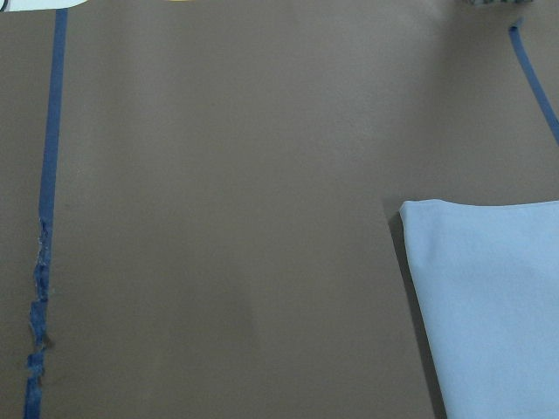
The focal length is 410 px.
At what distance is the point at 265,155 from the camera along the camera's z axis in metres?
0.31

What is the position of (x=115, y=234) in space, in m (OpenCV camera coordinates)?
(-0.112, 0.015, 0.278)

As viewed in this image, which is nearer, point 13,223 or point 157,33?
point 13,223

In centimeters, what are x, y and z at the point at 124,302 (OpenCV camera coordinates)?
(-10.0, 5.8, 26.1)

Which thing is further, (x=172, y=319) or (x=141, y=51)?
(x=141, y=51)

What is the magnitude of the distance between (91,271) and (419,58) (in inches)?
12.36

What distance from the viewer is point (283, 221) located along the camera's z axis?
11.40 inches

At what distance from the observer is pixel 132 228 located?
28.1cm

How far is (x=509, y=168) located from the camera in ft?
1.04

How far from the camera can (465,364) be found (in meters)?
0.26

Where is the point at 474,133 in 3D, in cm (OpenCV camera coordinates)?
(15.8, -6.3, 32.8)

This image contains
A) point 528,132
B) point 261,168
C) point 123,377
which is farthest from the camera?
point 528,132

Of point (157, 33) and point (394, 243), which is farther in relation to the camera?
point (157, 33)

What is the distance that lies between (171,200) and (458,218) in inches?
8.20

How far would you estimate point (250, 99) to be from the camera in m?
0.33

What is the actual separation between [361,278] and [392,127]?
0.422ft

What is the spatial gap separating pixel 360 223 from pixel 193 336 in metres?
0.14

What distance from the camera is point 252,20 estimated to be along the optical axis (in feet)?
1.19

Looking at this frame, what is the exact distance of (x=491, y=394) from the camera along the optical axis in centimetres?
25.0

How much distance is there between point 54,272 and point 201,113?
0.511ft

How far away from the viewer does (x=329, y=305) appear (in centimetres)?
26.9

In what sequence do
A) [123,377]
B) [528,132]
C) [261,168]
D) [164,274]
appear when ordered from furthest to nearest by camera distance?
[528,132] > [261,168] > [164,274] > [123,377]

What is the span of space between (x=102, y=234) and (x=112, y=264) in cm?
2.3
